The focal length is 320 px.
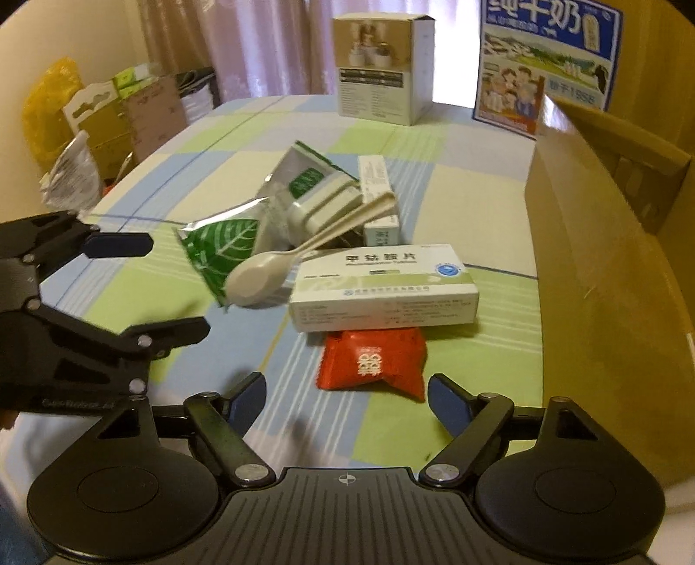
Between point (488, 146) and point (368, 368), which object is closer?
point (368, 368)

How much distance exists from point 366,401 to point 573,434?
13.8 centimetres

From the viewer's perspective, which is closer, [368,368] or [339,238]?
[368,368]

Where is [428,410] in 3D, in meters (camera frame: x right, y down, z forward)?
(0.050, 0.066, 0.187)

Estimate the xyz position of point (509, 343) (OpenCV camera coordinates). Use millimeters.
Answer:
(117, 30, 211)

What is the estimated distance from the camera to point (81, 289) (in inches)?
11.08

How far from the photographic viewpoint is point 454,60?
77.7 cm

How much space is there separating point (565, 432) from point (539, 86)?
0.519m

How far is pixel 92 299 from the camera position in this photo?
0.270 meters

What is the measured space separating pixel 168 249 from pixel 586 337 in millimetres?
364

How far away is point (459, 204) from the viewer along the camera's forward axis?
0.315 metres

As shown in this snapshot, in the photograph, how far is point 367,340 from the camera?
7.77 inches

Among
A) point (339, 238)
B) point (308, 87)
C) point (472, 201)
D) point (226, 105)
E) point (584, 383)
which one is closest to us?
point (584, 383)

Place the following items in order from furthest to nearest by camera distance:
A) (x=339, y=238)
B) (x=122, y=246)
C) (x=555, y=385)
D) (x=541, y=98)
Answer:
(x=541, y=98), (x=339, y=238), (x=122, y=246), (x=555, y=385)

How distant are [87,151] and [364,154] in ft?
3.471

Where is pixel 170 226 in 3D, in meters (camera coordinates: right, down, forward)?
(-0.204, -0.088, 0.333)

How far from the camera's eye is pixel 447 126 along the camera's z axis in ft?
1.470

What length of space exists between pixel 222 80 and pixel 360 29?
1327mm

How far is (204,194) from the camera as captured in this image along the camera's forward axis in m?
0.365

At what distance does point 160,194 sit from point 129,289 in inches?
7.12

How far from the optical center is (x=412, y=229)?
0.961 ft

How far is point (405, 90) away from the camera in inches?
15.98

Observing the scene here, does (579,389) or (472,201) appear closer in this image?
(579,389)
